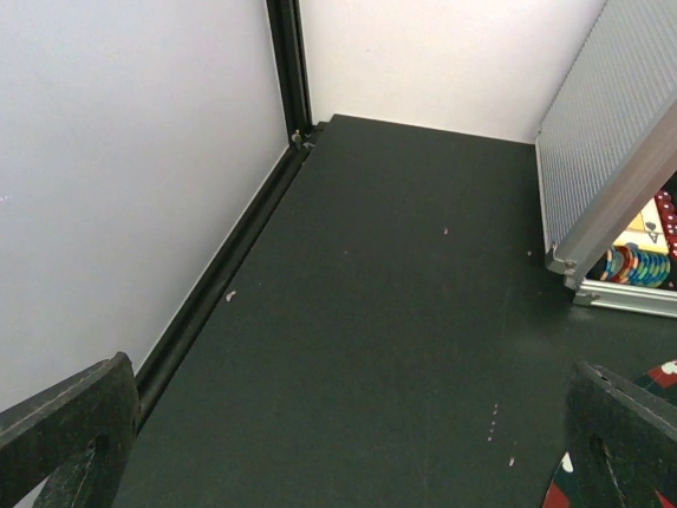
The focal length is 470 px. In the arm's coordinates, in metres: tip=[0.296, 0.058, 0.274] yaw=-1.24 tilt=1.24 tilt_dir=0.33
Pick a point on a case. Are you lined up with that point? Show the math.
Case: at (638, 99)
Where the gripper would land, going straight down: below the image
Offset right in the image ≈ 0.194 m
Offset up in the image ≈ 0.242 m
Image right, in the arm's axes = (cos(yaw), sin(yaw)) = (cos(-1.24), sin(-1.24)) = (0.325, -0.946)
Image up, in the arm's axes = (-sin(yaw), cos(yaw)) = (0.946, 0.325)
Move = offset right * image right + offset up * image up = 0.194 * (0.325, -0.946) + 0.242 * (0.946, 0.325) = (0.292, -0.105) m
New position = tip + move = (0.296, 0.058) + (0.292, -0.105) = (0.588, -0.047) m
Distance to move = sqrt(0.292^2 + (-0.105)^2) = 0.310 m
Lined up (within 0.02 m)? 0.310 >= 0.02, so no
